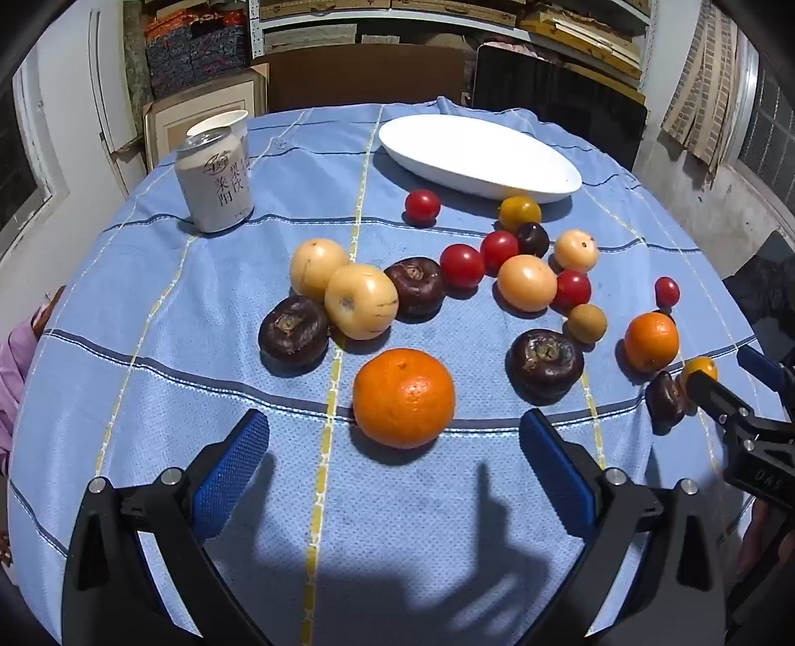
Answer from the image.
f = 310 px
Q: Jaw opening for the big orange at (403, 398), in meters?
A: 0.044 m.
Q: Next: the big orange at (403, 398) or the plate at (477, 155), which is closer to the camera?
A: The big orange.
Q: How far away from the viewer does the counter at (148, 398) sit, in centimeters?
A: 14.4 cm.
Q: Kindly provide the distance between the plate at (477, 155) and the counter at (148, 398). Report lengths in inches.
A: 17.3 in.
